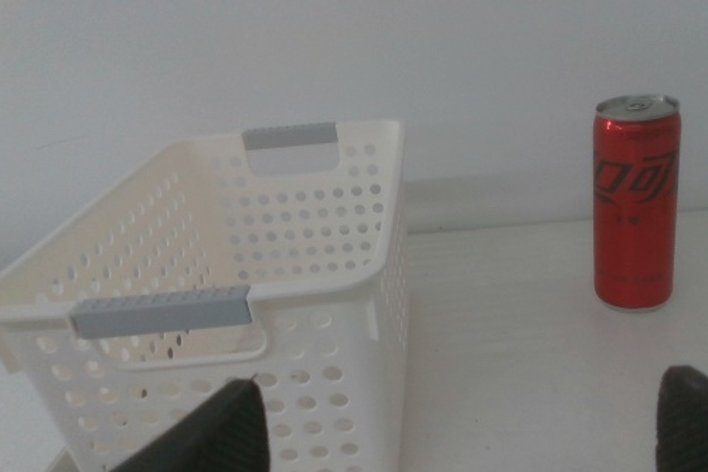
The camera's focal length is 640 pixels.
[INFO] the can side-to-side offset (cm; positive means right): 12.1
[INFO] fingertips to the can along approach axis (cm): 29.4
